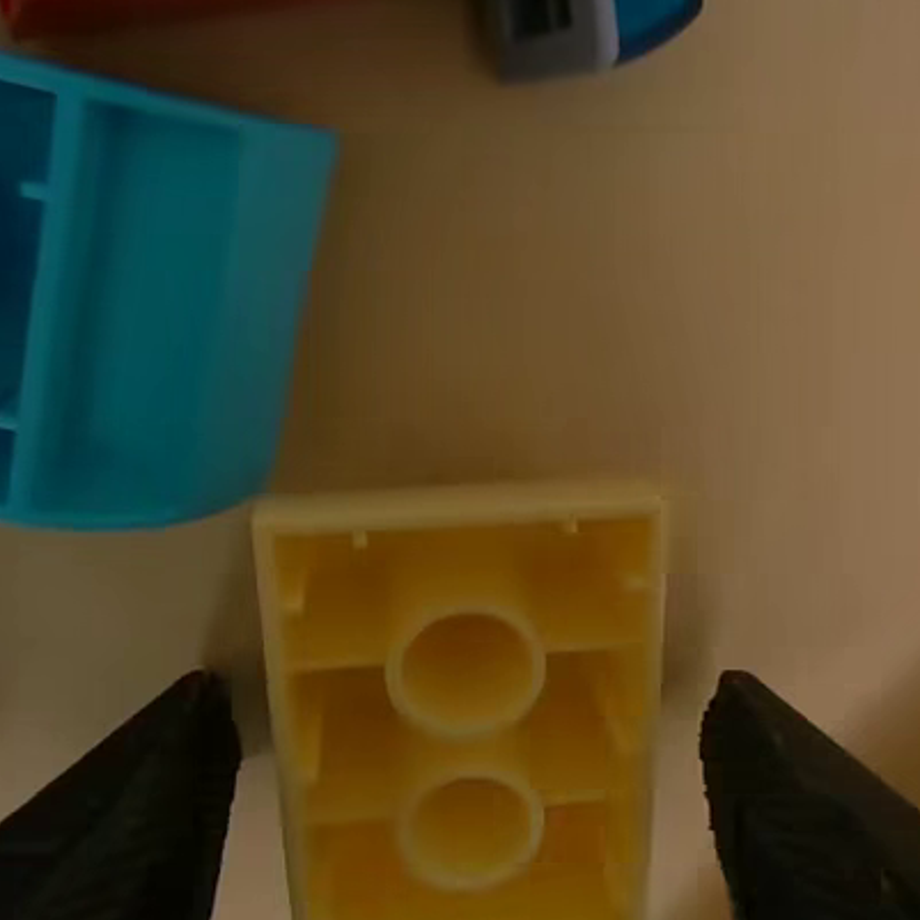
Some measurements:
Operator: Estimate the distance between the camera and the yellow block. (in millimetres) Tell me briefly.
Robot: 76 mm.
